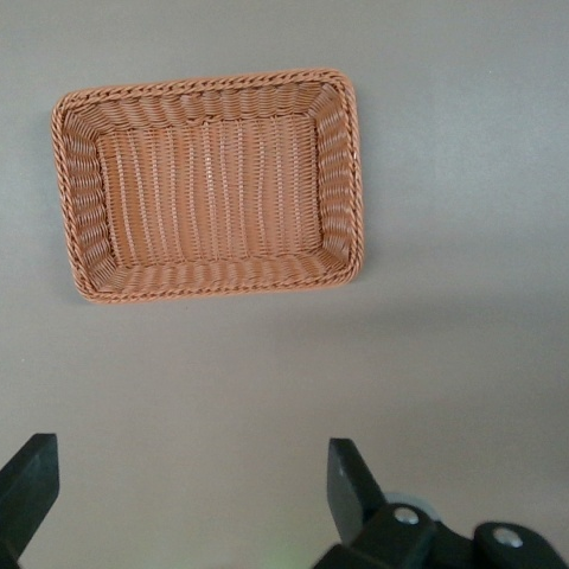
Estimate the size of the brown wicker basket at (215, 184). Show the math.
Physical size ≈ 34.3 cm
Opposite edges: (61, 200), (359, 174)
Apparent size = √((359 − 61)² + (200 − 174)²) = 299 px
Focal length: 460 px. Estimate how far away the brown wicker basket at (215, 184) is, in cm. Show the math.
Depth = focal length × physical size / apparent size = 460 × 34.3 / 299 = 52.8 cm
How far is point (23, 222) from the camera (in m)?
0.595
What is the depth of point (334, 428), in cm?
63.9
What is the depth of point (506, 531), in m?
0.097
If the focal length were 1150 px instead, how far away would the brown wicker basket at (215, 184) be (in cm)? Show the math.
Depth = focal length × physical size / apparent size = 1150 × 34.3 / 299 = 131.9 cm
